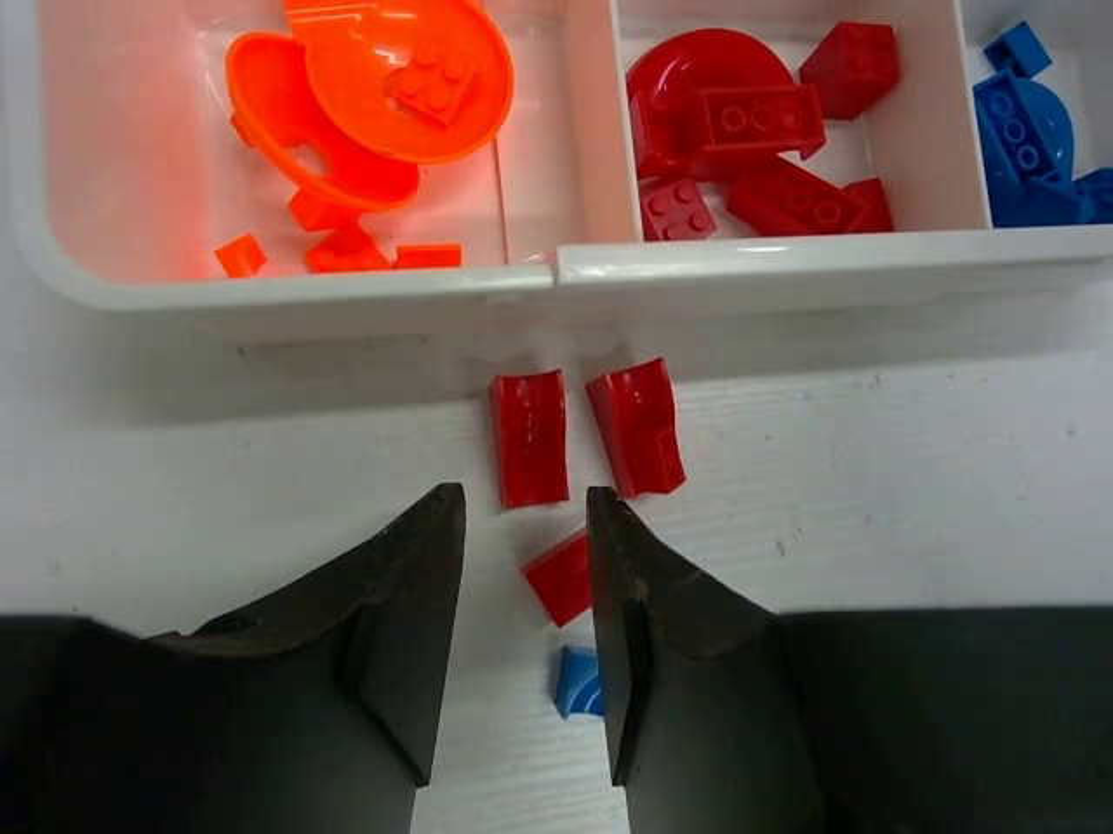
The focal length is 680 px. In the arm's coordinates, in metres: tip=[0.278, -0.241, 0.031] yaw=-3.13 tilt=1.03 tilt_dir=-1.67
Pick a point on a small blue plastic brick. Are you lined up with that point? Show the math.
Small blue plastic brick: pixel (1018, 52)
Spot straight below the gripper: (525, 502)
Error right in the picture ≈ 0.147 m
Error up in the picture ≈ 0.132 m
Picture right, in the arm's axes = (cos(yaw), sin(yaw)) = (cos(-3.13), sin(-3.13)) = (-1.000, -0.012)
Picture up, in the arm's axes = (-sin(yaw), cos(yaw)) = (0.012, -1.000)
Move = error right × picture right + error up × picture up = 0.147 × (-1.000, -0.012) + 0.132 × (0.012, -1.000) = (-0.145, -0.134) m
Goal = tip + move = (0.278, -0.241) + (-0.145, -0.134) = (0.133, -0.375) m
Distance to move = √((-0.145)² + (-0.134)²) = 0.197 m
Lined up (within 0.02 m)? 0.197 ≥ 0.02, so no
